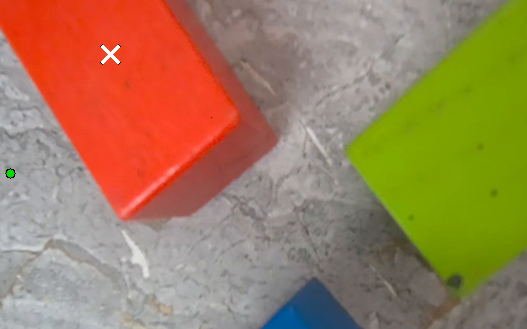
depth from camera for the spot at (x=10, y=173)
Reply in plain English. It's about 0.125 meters away.
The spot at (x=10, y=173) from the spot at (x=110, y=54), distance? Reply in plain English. Estimated: 0.059 meters.
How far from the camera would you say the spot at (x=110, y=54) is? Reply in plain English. Roughly 0.087 meters from the viewpoint.
